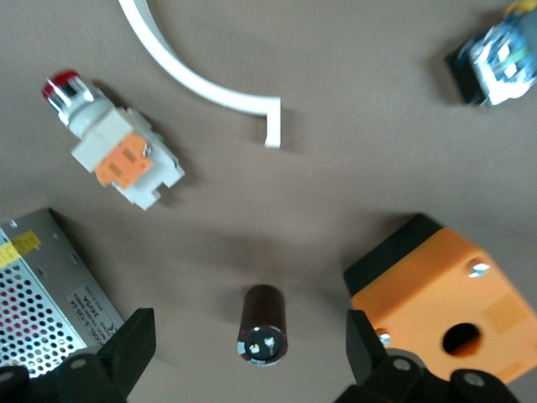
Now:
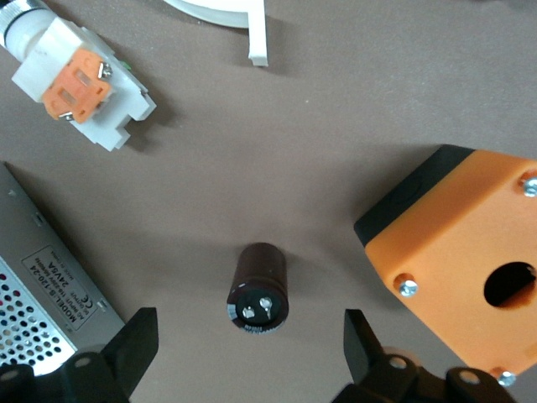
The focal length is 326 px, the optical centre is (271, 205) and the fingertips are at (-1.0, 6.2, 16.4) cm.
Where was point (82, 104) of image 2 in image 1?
[127, 175]
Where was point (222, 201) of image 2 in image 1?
[234, 249]
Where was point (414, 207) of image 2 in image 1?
[392, 270]
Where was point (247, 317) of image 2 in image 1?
[253, 352]
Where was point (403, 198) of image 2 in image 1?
[384, 258]
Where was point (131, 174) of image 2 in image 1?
[157, 224]
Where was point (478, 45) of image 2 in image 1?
[448, 138]
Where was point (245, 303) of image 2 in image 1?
[252, 341]
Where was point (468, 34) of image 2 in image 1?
[441, 129]
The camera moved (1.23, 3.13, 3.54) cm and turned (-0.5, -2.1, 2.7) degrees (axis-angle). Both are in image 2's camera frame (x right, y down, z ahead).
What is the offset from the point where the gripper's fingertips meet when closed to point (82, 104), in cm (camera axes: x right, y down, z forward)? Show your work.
Same point in image 1: (127, 175)
Lens distortion: small
With the camera's turn undone = (127, 175) rotated by (0.5, 2.1, -2.7) degrees = (140, 179)
Parallax in y = 179 - 104 = 75 px
Pixels from centre = 179 - 205 = -26 px
Depth = (focal length * move down - pixels from centre * move ahead) / parallax = (326 * 3.13 - (-26) * 3.54) / 75 = (1020.38 - (-92.04)) / 75 = 1112.42 / 75 = 14.8 cm
Right of the camera = (x - centre x) * depth / focal length = (82 - 271) * 14.8 / 326 = -8.6 cm
Down from the camera = (y - centre y) * depth / focal length = (104 - 205) * 14.8 / 326 = -4.6 cm
From the fingertips = (right, down, depth) - fingertips = (-8.6, -4.6, 14.8) - (-1.0, 6.2, 16.4) = (-7.6, -10.8, -1.6) cm
Between the fingers? no
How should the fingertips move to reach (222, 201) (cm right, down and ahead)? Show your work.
Same point in image 1: (234, 249)
Lens distortion: small
With the camera's turn undone = (234, 249) rotated by (0.5, 2.1, -2.7) degrees = (248, 247)
Parallax in y = 247 - 201 = 46 px
Pixels from centre = 247 - 205 = 42 px
Depth = (focal length * move down - pixels from centre * move ahead) / parallax = (326 * 3.13 - 42 * 3.54) / 46 = (1020.38 - 148.68) / 46 = 871.7 / 46 = 18.9 cm
Right of the camera = (x - centre x) * depth / focal length = (222 - 271) * 18.9 / 326 = -2.8 cm
Down from the camera = (y - centre y) * depth / focal length = (201 - 205) * 18.9 / 326 = -0.2 cm
From the fingertips = (right, down, depth) - fingertips = (-2.8, -0.2, 18.9) - (-1.0, 6.2, 16.4) = (-1.8, -6.4, 2.5) cm
Between the fingers? no
